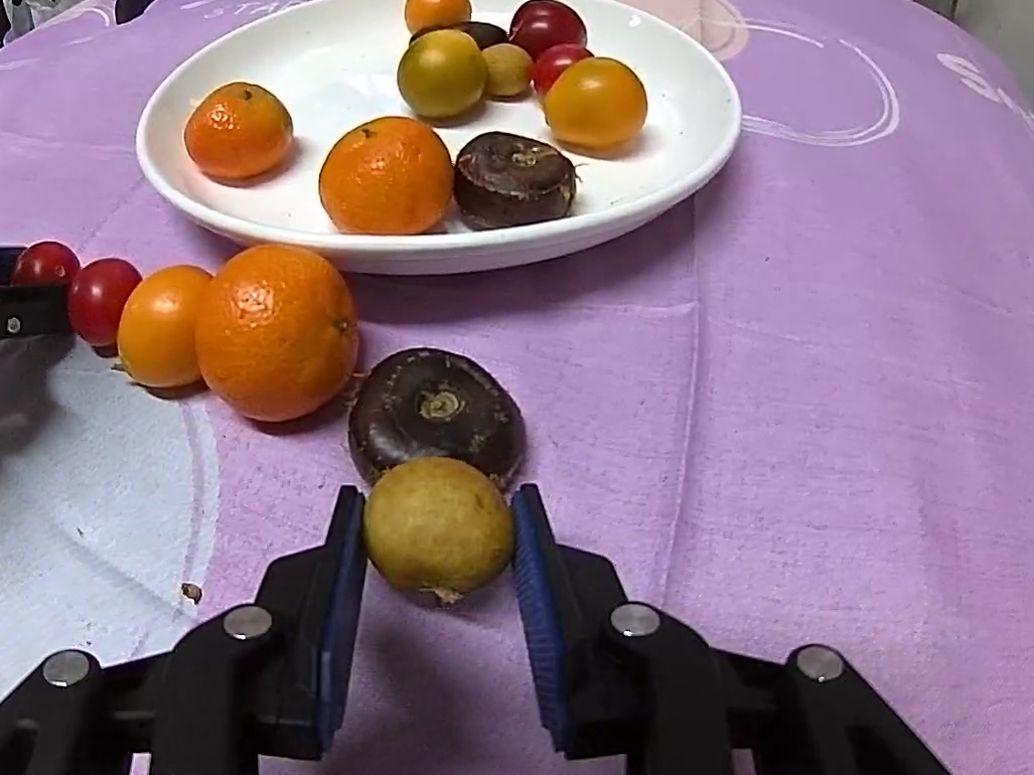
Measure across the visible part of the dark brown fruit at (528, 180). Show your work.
True size ≈ 4.0 cm
Edge pixels: (454, 180), (576, 180)
Apparent size = 576 - 454 = 122 px
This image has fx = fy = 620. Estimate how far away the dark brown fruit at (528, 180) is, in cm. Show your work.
Depth = focal length × true size / apparent size = 620 × 4.0 / 122 = 20.3 cm
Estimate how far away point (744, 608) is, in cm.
12.1
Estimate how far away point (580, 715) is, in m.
0.07
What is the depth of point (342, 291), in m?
0.16
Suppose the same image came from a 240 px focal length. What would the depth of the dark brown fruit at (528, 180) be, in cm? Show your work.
Depth = focal length × true size / apparent size = 240 × 4.0 / 122 = 7.9 cm
